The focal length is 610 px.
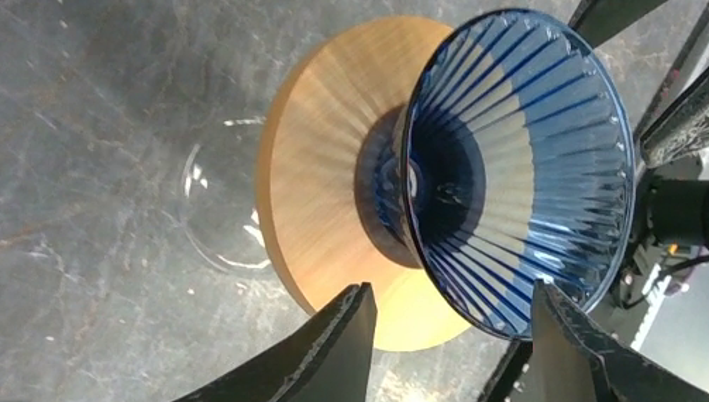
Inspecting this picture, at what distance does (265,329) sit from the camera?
34.8 cm

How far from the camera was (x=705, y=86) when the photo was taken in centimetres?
14.7

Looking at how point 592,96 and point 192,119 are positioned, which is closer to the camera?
point 592,96

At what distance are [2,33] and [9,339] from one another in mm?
129

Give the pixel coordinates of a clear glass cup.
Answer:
[212,196]

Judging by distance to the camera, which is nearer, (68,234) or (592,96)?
(592,96)

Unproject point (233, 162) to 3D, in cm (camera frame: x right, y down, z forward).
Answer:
(-6.2, -2.0, 33.6)

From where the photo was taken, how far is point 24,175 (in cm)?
28.7

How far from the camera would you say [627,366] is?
0.279 feet

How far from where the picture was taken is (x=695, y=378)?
0.624 m

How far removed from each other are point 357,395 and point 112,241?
216 millimetres

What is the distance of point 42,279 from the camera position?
29.1 cm

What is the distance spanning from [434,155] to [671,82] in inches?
18.84

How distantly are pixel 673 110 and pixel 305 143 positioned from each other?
0.357ft

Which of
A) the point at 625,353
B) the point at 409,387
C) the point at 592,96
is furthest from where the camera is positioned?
the point at 409,387

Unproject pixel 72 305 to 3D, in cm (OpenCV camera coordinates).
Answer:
(-12.5, 4.7, 29.7)

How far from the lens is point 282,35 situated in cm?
34.9

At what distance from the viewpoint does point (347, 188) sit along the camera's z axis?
202mm
